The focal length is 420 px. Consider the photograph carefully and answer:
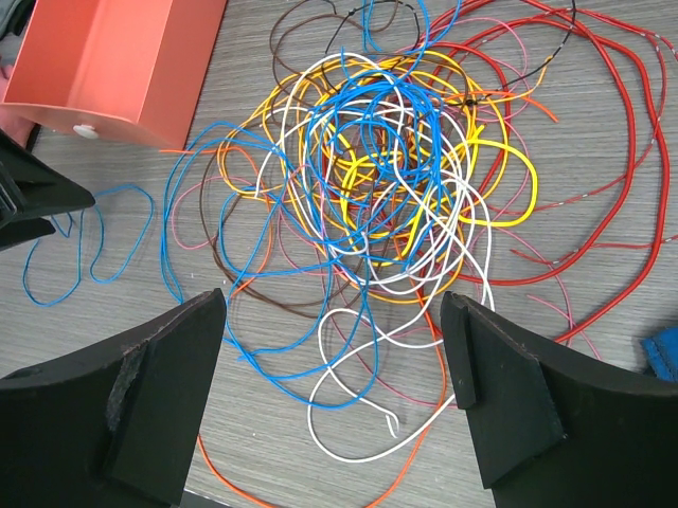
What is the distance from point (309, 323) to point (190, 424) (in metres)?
0.204

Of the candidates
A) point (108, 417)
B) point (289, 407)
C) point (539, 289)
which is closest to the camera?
point (108, 417)

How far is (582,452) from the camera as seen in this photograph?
0.219ft

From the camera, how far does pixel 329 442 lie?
0.983 ft

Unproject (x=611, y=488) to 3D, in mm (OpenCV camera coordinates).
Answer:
(42, 36, 64)

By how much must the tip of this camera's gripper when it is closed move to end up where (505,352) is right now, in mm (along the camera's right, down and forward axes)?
(42, 6, -52)

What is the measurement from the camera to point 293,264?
0.332 meters

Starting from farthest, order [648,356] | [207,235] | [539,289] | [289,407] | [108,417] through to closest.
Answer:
1. [207,235]
2. [289,407]
3. [539,289]
4. [648,356]
5. [108,417]

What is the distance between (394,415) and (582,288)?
0.148 meters

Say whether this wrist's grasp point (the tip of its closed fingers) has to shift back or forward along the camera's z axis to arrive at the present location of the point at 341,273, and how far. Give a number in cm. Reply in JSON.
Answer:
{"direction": "forward", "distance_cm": 16.3}

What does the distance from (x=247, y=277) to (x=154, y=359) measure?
25.3 cm

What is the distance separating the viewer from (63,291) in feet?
1.361

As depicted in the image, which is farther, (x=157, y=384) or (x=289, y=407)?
(x=289, y=407)

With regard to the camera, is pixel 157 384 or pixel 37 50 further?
pixel 37 50

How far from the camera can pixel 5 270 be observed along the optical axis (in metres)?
0.449

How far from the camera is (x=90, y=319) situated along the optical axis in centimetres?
39.7

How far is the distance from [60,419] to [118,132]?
1.249 ft

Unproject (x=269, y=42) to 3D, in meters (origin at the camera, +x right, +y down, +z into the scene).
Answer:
(-0.065, -0.192, 0.376)

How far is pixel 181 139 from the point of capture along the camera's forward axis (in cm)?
38.1

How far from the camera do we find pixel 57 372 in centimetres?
7.3

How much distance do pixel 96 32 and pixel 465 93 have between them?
0.421 meters

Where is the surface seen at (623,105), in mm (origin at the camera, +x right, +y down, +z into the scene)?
(186, -98, 270)

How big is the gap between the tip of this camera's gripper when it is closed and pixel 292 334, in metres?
0.183

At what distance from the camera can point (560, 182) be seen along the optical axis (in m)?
0.275

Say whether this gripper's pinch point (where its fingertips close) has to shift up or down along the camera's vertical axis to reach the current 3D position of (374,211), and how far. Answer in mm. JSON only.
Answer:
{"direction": "up", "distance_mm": 49}

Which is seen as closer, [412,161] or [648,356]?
[648,356]

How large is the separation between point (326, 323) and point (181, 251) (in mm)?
154
